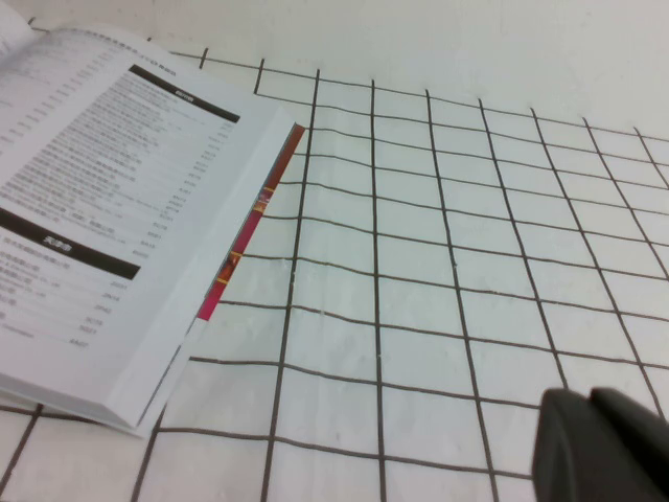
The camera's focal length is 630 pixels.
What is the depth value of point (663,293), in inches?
16.0 in
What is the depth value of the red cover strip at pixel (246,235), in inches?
14.7 in
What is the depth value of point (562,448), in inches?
4.0 in
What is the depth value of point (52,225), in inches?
12.8 in
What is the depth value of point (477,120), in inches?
21.2 in
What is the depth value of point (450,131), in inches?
20.4 in
